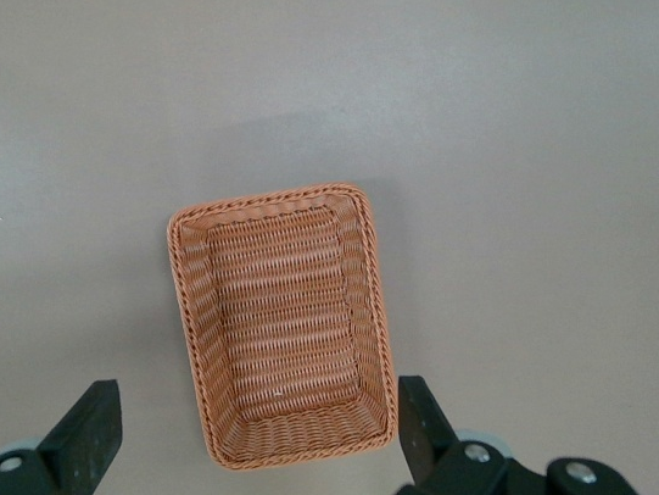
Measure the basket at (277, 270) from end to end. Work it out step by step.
True span ≈ 32.8 cm
Endpoints: (264, 194), (307, 459)
Span in pixels = √((307 − 264)² + (459 − 194)²) = 268 px
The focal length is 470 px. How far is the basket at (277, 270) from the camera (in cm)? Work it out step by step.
Depth = focal length × true span ÷ span in pixels = 470 × 32.8 ÷ 268 = 57.5 cm
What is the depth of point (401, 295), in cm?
62.7
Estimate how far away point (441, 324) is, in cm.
63.1
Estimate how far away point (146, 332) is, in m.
0.632
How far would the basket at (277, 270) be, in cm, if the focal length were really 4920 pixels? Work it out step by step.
Depth = focal length × true span ÷ span in pixels = 4920 × 32.8 ÷ 268 = 602.1 cm
